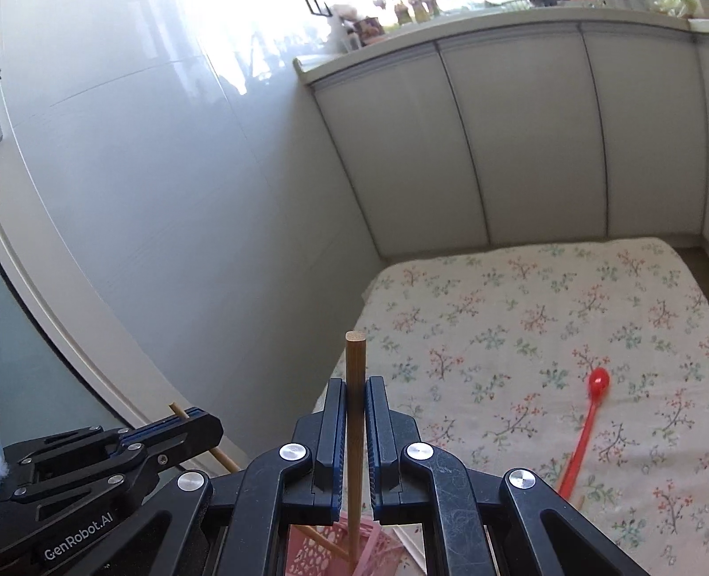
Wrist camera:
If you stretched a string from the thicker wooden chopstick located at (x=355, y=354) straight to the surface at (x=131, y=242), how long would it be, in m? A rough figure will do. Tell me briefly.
Roughly 0.43 m.

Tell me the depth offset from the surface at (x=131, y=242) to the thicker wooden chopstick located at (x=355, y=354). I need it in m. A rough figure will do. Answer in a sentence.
I'd say -0.26 m.

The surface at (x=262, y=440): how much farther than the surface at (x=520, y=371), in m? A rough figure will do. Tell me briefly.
0.25 m more distance.

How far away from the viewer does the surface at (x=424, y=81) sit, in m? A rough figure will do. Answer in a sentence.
Its depth is about 0.67 m.

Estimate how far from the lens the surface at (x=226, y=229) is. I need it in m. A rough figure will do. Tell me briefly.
0.54 m.

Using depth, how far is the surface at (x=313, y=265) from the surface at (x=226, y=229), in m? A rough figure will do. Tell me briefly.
Just about 0.27 m.

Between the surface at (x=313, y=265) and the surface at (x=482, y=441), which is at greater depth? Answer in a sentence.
It's the surface at (x=313, y=265).

